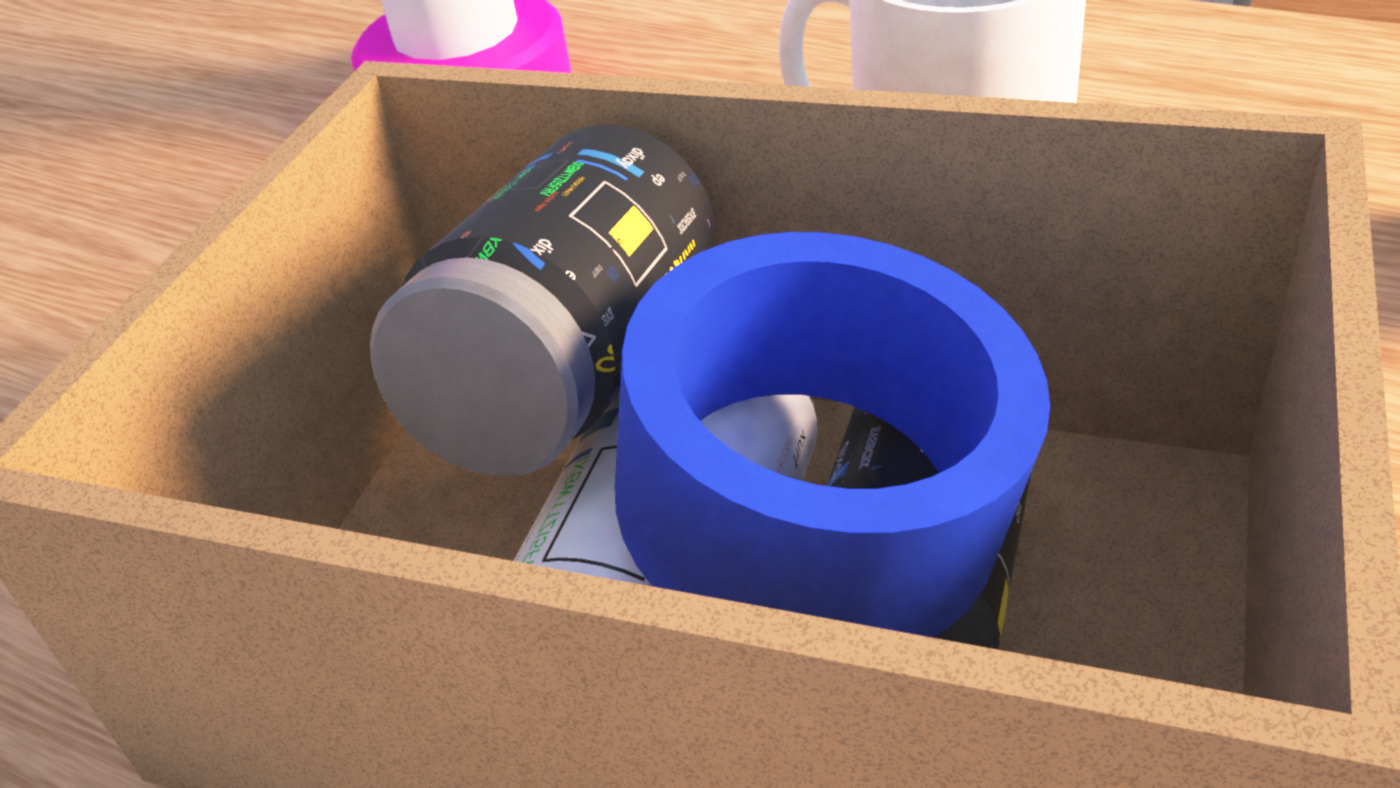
<question>Which of these is closer to the viewer: the jar seen at 537,300 or the surface at 534,597?</question>
<answer>The surface at 534,597</answer>
<question>what is distance of the surface at 272,694 to the camera</question>
<answer>31.0 centimeters</answer>
<question>Please report the distance between the lens and the surface at 502,397.</question>
<answer>32.3 centimeters</answer>
<question>Judge whether the surface at 129,481 lies more than 70 centimeters away from the camera.</question>
<answer>No</answer>
